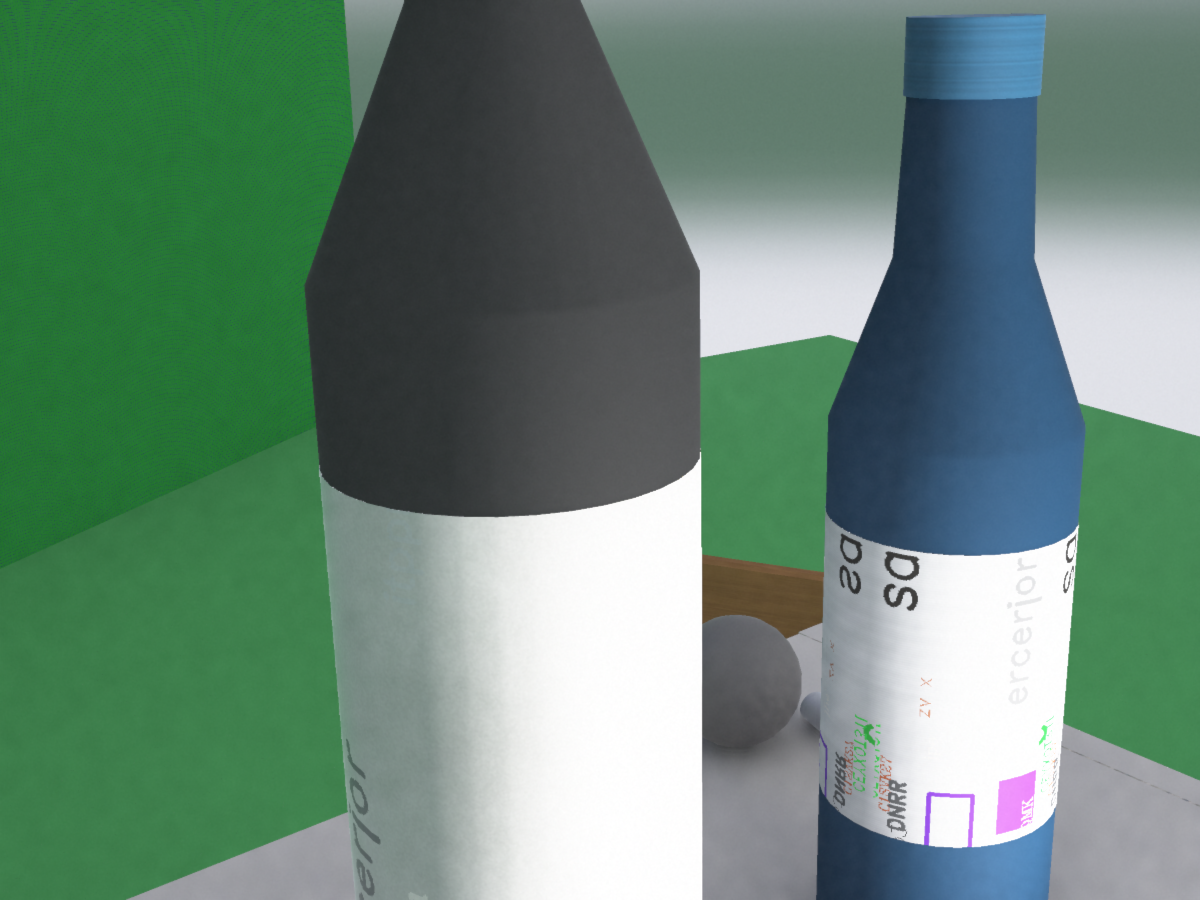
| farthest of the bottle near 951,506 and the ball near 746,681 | The ball |
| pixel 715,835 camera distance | 432 millimeters |
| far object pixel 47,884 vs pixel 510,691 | Pixel 47,884 |
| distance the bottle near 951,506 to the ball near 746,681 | 149 millimeters |
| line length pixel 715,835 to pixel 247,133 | 4836 millimeters |
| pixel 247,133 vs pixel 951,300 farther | Pixel 247,133 |
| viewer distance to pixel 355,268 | 258 millimeters |
